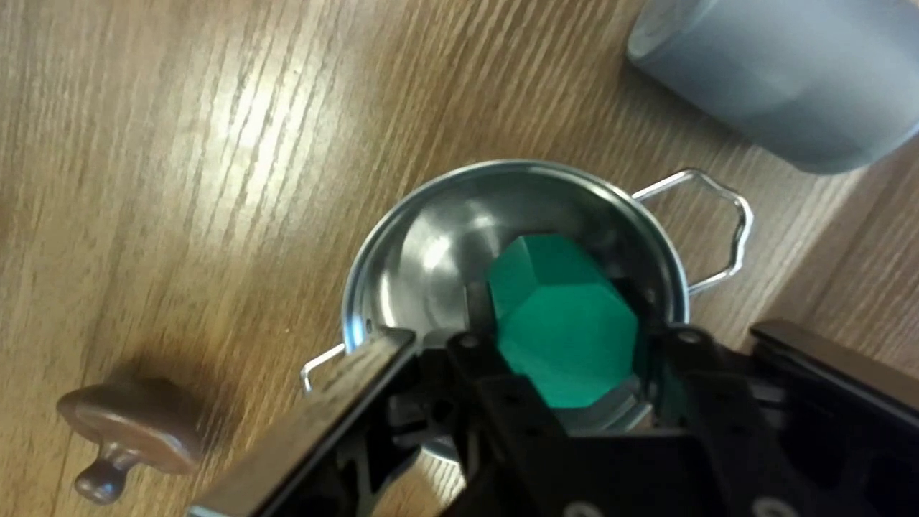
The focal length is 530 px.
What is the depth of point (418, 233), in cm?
16.7
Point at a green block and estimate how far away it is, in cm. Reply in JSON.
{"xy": [566, 318], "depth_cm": 13.8}
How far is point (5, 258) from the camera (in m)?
0.175
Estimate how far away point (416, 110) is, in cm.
16.1
